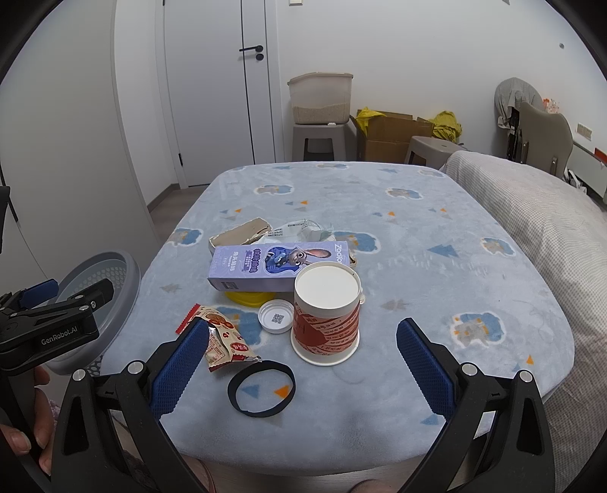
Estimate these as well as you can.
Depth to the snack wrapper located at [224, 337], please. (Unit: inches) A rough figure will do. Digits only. 8
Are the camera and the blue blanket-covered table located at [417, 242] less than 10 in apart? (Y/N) N
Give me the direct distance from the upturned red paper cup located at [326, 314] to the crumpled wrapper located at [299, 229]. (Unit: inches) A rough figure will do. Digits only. 6
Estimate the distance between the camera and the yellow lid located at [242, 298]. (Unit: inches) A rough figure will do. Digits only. 10
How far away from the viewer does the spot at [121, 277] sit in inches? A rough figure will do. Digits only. 14
